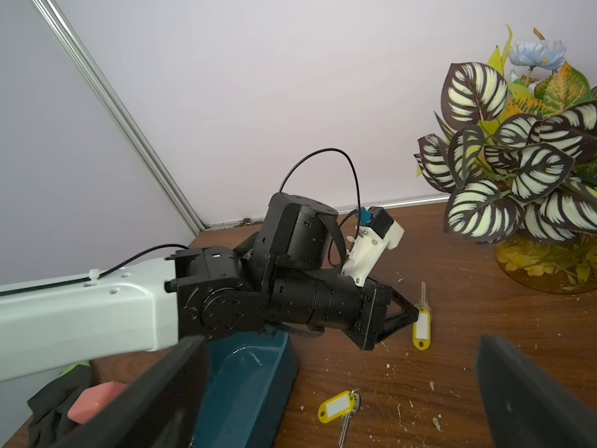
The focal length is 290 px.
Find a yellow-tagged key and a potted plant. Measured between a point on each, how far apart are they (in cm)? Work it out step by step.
Yellow-tagged key: at (425, 316), depth: about 41.0 cm
Potted plant: at (550, 159), depth: about 21.4 cm
Offset in the image plane: about 18.8 cm
Depth offset = 41.0 - 21.4 = 19.6 cm
Distance = sqrt(offset in the image plane^2 + depth offset^2) = sqrt(18.8^2 + 19.6^2) = 27.2 cm
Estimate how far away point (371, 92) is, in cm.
57.7
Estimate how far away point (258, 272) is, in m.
0.28
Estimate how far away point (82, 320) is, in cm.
19.8
